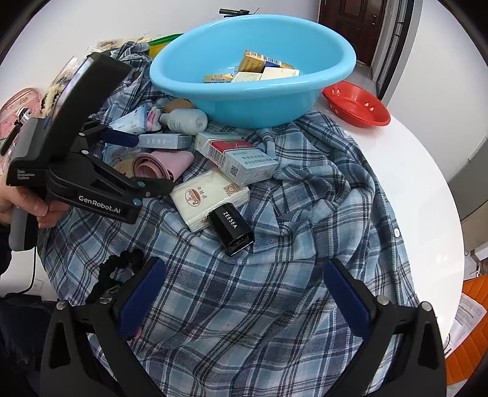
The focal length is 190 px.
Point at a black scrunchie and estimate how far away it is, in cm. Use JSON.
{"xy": [117, 269], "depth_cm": 17.6}
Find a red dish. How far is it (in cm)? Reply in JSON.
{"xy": [357, 105], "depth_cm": 31.7}
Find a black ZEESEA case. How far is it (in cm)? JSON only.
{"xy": [230, 229], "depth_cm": 16.6}
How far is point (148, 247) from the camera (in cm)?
19.3
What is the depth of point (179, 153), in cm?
22.5
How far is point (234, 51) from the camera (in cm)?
29.7
